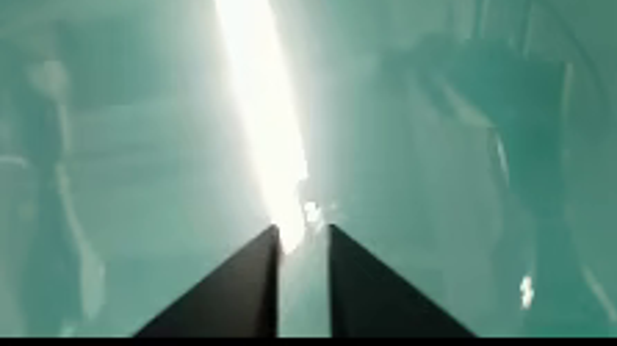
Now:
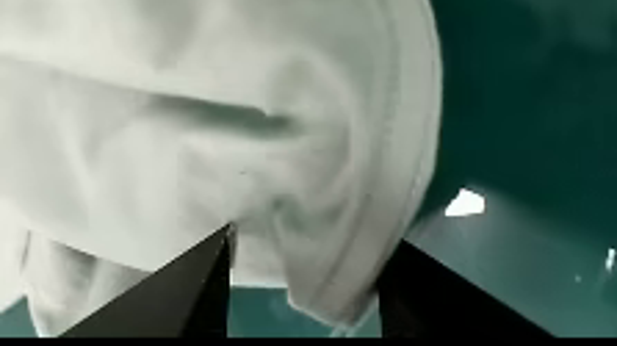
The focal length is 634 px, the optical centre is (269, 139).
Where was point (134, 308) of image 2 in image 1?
on the gripper
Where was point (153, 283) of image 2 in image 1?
on the gripper
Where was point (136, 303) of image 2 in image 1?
on the gripper
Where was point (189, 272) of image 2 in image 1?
on the gripper
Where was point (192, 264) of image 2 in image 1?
on the gripper
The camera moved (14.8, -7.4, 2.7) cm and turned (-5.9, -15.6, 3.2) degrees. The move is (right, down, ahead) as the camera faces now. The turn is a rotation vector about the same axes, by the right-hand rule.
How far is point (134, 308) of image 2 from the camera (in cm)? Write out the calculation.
Match in image 1: it moves with the camera, so can't triangulate
Depth by eye ≈ 11.9 cm
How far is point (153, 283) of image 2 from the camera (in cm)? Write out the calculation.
Match in image 1: it moves with the camera, so can't triangulate
Depth by eye ≈ 13.0 cm
